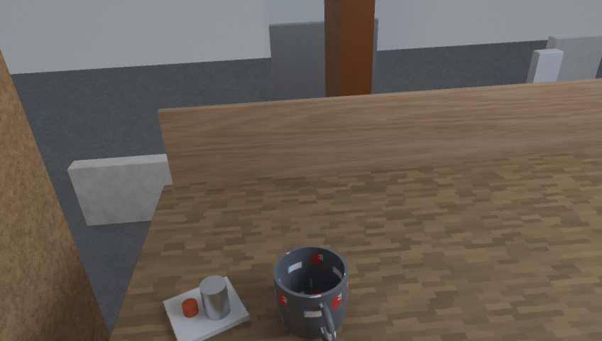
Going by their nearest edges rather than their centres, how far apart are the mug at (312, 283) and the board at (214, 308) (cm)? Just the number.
4.1
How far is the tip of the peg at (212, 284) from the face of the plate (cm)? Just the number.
4.9
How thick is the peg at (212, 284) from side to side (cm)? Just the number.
3.6
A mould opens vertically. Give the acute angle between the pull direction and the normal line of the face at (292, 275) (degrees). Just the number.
87
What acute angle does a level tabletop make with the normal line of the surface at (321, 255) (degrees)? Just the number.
0
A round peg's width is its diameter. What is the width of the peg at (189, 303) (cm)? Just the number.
2.1
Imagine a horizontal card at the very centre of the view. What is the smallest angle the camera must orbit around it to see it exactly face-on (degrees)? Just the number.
60
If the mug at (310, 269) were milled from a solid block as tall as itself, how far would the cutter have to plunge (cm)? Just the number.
7.8
